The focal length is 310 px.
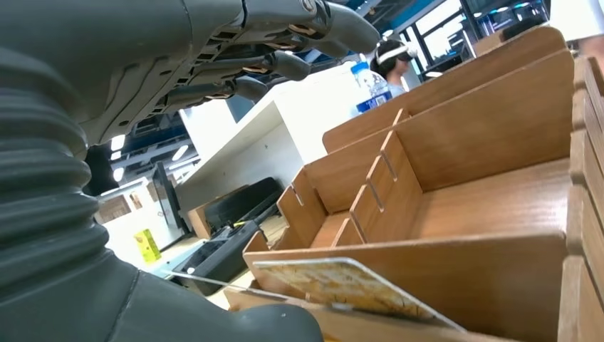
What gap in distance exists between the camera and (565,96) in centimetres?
12.5

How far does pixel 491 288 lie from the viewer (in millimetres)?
87

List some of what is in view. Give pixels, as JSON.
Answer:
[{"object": "patterned room key card", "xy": [342, 281]}]

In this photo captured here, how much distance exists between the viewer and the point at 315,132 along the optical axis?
0.452 metres
